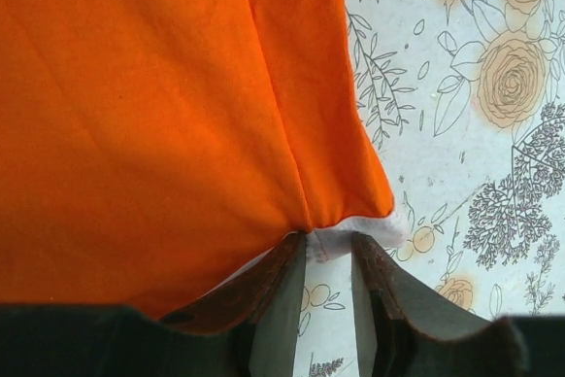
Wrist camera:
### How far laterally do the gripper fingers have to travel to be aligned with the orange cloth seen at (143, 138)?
51 mm left

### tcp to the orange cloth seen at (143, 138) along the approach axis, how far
6 mm

